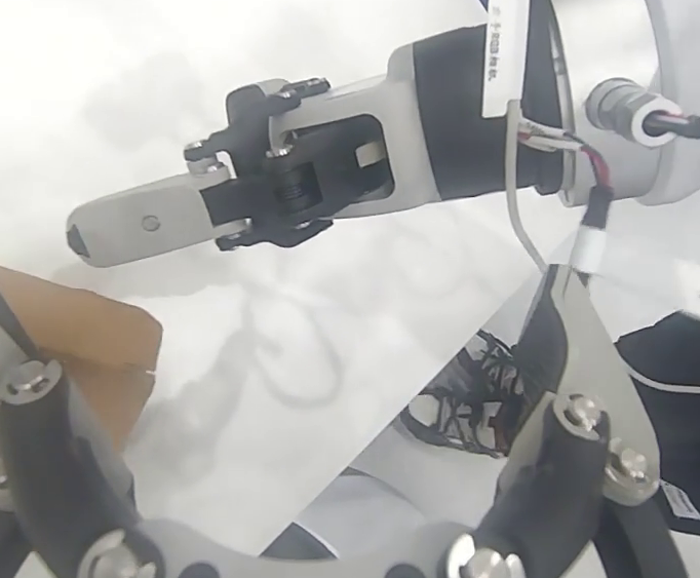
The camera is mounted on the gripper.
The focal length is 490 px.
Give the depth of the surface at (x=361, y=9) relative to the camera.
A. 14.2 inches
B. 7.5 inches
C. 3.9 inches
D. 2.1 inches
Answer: A
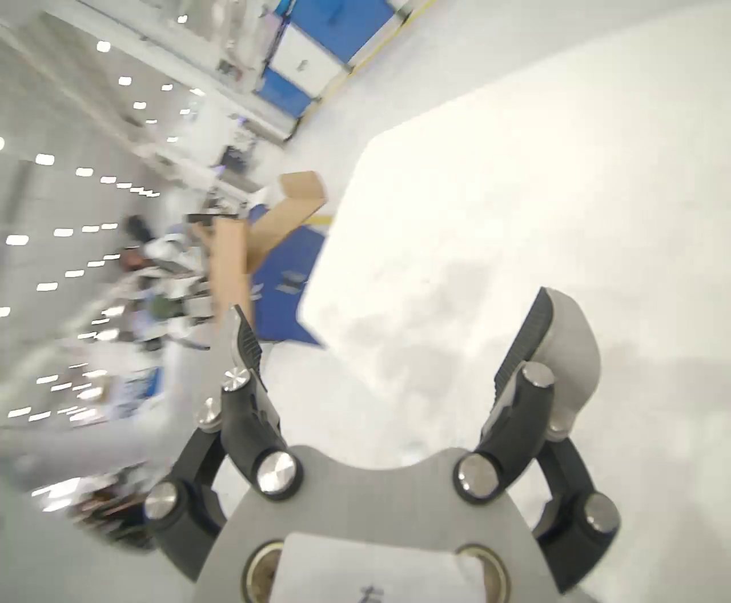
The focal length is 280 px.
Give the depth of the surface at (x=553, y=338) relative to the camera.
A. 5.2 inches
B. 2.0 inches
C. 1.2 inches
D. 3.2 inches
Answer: D
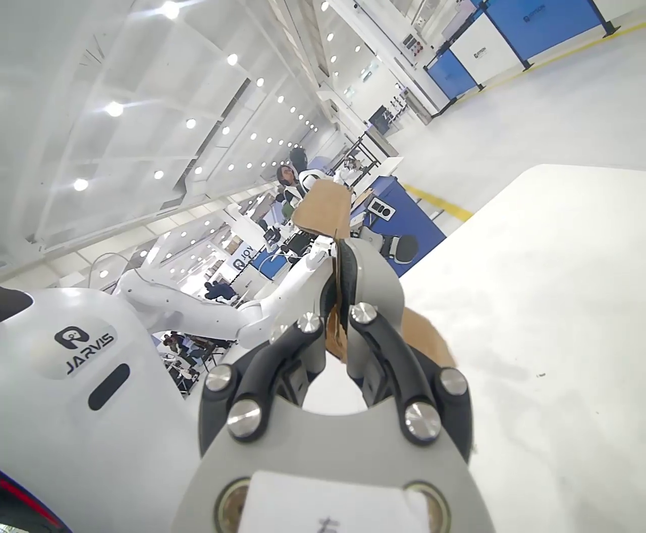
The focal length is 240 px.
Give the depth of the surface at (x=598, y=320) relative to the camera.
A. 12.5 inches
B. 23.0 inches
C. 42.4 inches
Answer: A
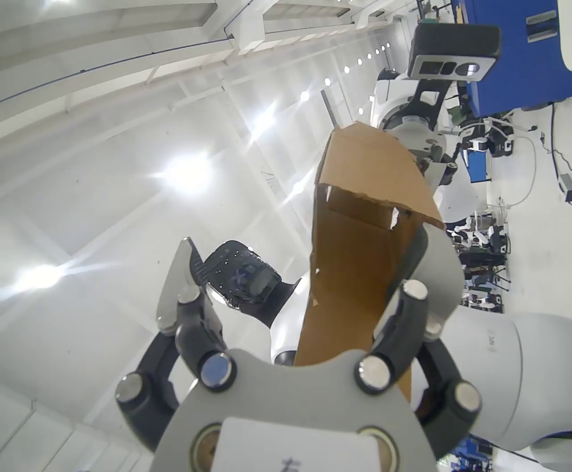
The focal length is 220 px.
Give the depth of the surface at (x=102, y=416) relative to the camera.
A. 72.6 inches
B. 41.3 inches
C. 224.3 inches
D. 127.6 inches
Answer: D
